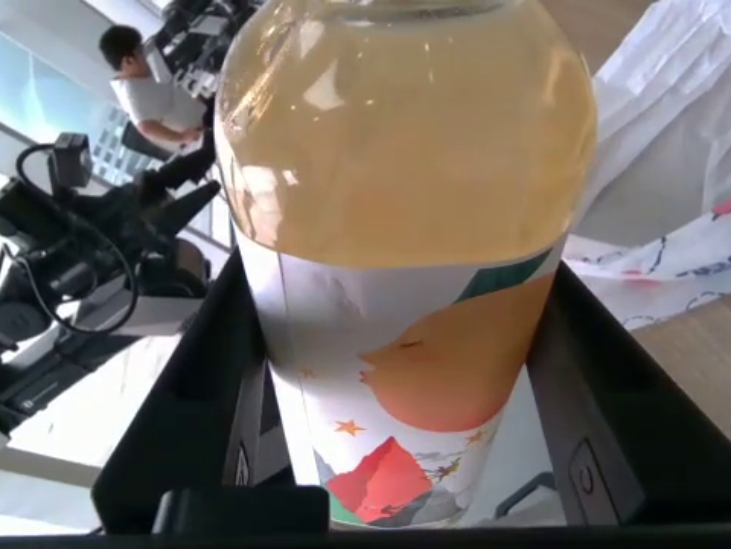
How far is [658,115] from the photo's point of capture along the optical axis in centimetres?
50.1

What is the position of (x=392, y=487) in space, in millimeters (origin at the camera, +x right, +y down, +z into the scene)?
(6, 53, 123)

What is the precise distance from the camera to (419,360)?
3.56 inches

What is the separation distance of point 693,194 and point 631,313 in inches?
5.42

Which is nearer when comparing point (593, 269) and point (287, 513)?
point (287, 513)

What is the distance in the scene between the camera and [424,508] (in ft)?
0.438

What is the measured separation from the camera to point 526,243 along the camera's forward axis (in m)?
0.078

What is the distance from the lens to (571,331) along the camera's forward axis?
92 mm

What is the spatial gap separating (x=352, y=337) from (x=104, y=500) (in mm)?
44

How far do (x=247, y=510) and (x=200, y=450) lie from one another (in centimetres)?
1.5

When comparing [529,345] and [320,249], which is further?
[529,345]

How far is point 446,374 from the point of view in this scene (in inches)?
3.72

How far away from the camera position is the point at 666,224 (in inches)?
17.95

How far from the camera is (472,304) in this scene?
0.082 metres

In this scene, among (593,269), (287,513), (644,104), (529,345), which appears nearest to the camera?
(287,513)

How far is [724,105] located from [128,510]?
0.569m

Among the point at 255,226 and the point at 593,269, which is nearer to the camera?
the point at 255,226

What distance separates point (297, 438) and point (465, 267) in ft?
0.220

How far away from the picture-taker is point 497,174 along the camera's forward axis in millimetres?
72

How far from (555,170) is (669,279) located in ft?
1.147

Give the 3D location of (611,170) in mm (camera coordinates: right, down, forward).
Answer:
(253, -108, 518)

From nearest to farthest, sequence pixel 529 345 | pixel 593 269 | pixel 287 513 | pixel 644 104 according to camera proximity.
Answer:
pixel 287 513
pixel 529 345
pixel 593 269
pixel 644 104

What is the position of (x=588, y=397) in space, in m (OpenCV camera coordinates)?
(0.036, 0.020, 0.082)
